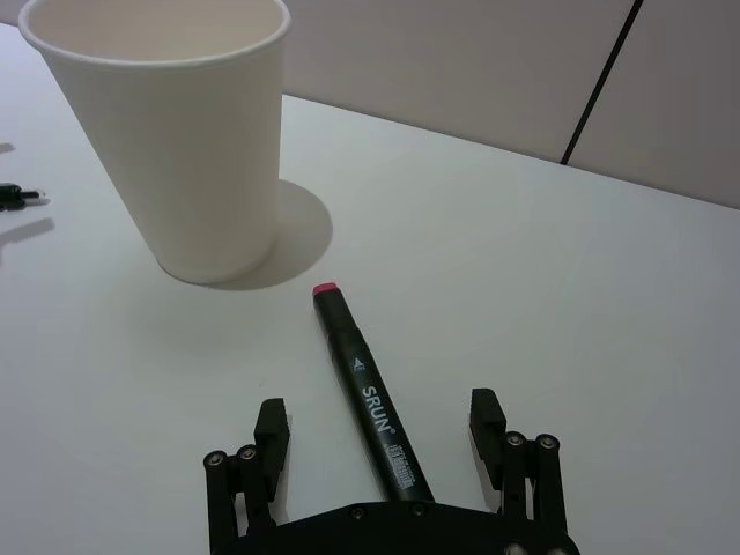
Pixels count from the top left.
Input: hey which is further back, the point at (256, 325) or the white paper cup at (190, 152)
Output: The point at (256, 325) sits farther back.
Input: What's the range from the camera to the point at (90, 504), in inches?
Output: Approximately 6 inches.
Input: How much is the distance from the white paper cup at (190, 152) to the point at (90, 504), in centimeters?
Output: Estimated: 13 centimeters.
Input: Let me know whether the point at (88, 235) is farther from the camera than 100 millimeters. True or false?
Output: True
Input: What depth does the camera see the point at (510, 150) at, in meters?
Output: It's 0.34 meters away.
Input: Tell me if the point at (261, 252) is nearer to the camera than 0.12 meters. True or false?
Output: False
